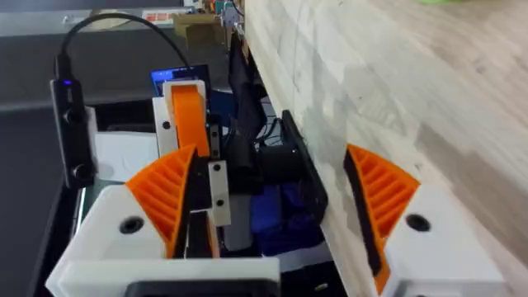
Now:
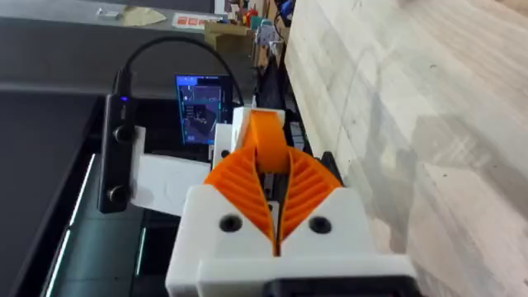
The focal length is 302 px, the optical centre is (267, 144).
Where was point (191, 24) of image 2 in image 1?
[161, 19]
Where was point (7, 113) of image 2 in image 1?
out of view
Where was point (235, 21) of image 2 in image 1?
[203, 10]
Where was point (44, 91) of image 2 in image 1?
[24, 109]
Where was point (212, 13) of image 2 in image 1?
[181, 6]
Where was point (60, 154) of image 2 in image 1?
[51, 169]
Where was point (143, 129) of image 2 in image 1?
[93, 109]
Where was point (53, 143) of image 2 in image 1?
[42, 159]
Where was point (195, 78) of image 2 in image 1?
[169, 72]
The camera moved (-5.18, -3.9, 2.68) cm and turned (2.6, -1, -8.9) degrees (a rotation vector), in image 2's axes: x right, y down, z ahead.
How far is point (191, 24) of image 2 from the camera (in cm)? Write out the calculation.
In image 1: (161, 19)
Lens distortion: small
Corrected for the turn = (161, 19) rotated by (-2.6, 1, 8.9) degrees = (188, 21)
Disparity in x = 188 − 191 = -3 px, too small to triangulate
Depth by eye ≈ 307.8 cm
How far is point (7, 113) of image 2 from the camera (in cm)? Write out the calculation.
In image 1: out of view, so can't triangulate
Depth by eye ≈ 265.9 cm
